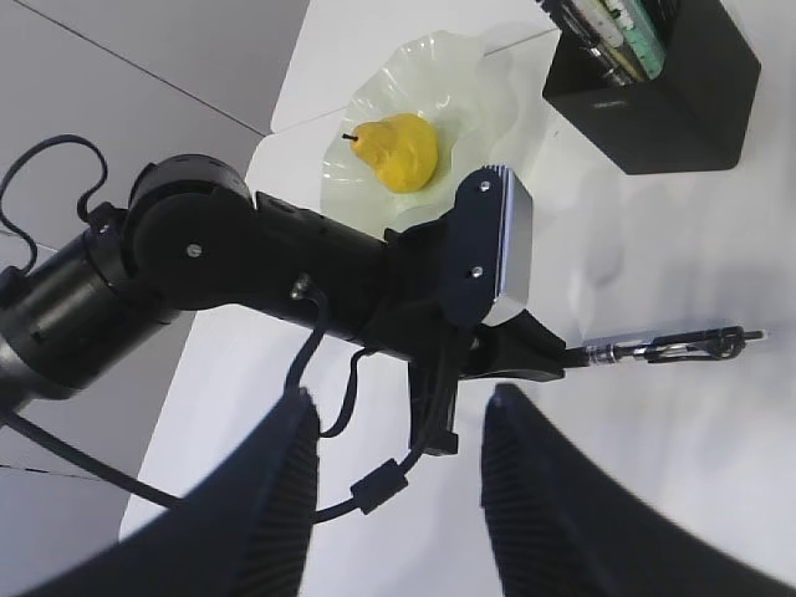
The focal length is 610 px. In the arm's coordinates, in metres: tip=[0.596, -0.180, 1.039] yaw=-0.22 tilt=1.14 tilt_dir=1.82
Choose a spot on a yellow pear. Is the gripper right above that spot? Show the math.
Yellow pear: at (394, 151)
Where the gripper would land: (786, 521)
Gap right in the image ~ -0.209 m
Gap up in the image ~ 0.329 m
Image right, in the arm's axes = (cos(yaw), sin(yaw)) = (cos(-0.22), sin(-0.22)) = (0.976, -0.218)
Image up, in the arm's axes = (-sin(yaw), cos(yaw)) = (0.218, 0.976)
Move = gap right * image right + gap up * image up = -0.209 * (0.976, -0.218) + 0.329 * (0.218, 0.976) = (-0.132, 0.367) m
New position = tip + move = (0.596, -0.180) + (-0.132, 0.367) = (0.464, 0.187) m
Length of the move = sqrt((-0.132)**2 + 0.367**2) = 0.390 m
Lined up (within 0.02 m)? 0.390 >= 0.02, so no
